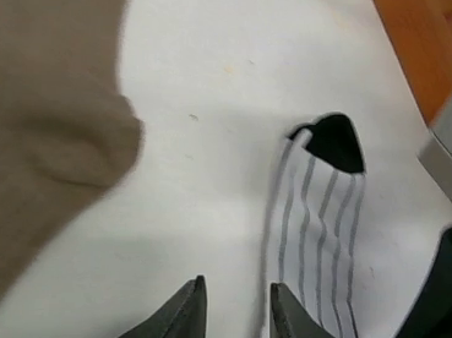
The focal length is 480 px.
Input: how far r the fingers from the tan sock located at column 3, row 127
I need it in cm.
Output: Close to 10.8 centimetres.
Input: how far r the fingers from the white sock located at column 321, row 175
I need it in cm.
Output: Close to 18.7 centimetres.
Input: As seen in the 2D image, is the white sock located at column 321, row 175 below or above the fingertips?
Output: In the 2D image, the white sock located at column 321, row 175 is above the fingertips.
